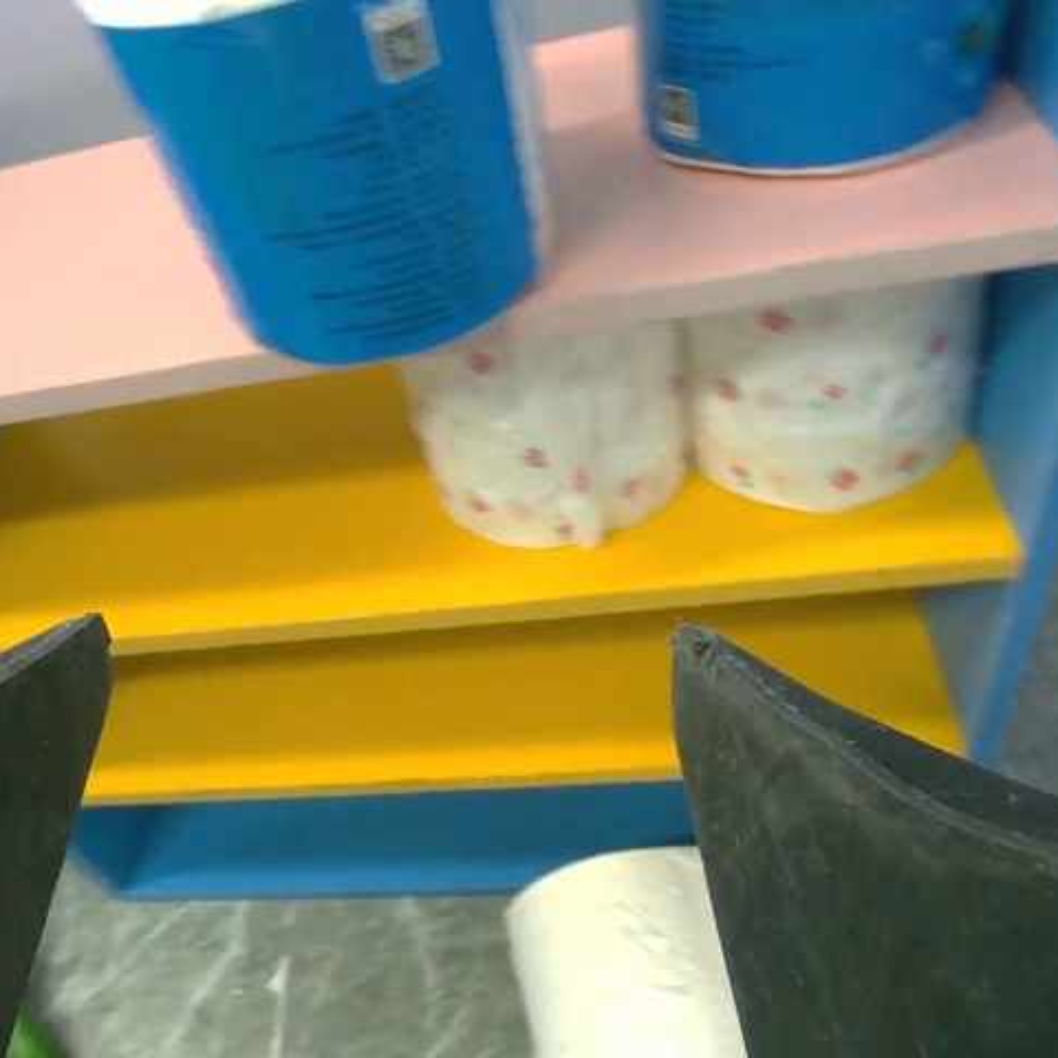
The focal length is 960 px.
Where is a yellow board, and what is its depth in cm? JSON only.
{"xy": [228, 519], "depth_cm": 44.6}
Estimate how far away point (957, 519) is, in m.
0.34
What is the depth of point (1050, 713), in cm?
56.8
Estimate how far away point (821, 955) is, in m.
0.09
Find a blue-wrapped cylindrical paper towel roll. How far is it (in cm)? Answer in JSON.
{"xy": [801, 87], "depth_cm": 26.5}
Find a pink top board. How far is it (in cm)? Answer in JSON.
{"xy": [14, 303], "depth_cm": 36.6}
